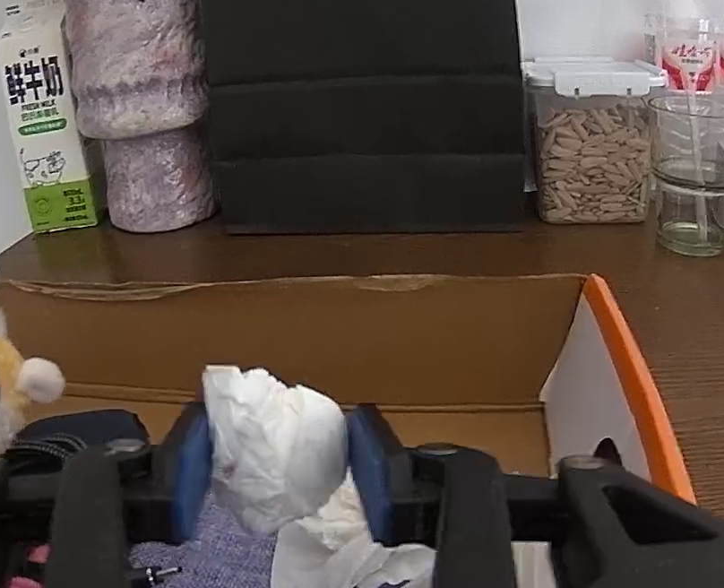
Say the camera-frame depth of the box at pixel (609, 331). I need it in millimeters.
Maybe 241 mm.

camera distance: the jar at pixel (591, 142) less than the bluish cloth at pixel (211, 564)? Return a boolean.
False

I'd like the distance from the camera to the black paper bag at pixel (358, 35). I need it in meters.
0.491 m.

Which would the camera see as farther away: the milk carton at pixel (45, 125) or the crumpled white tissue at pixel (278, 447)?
Farther: the milk carton

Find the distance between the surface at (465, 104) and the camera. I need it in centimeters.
I'd say 49.5 cm.

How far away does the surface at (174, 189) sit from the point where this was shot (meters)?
Its depth is about 0.583 m.

